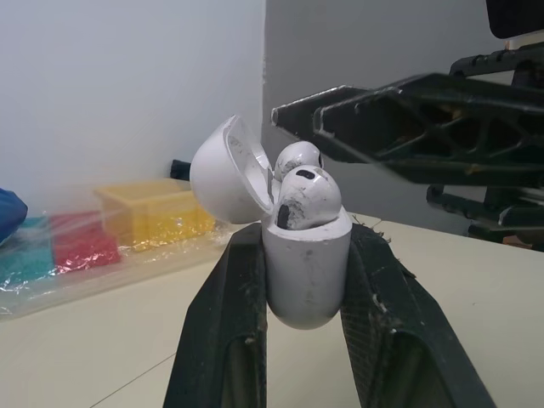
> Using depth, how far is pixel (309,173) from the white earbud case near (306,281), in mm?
Close to 23 mm.
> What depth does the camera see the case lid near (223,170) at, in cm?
Maybe 6.9 cm.
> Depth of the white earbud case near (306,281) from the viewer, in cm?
I'd estimate 7.1 cm.
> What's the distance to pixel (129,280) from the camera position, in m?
I'd say 0.388 m.
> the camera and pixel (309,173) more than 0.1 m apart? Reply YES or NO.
NO
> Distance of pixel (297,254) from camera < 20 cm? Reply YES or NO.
YES
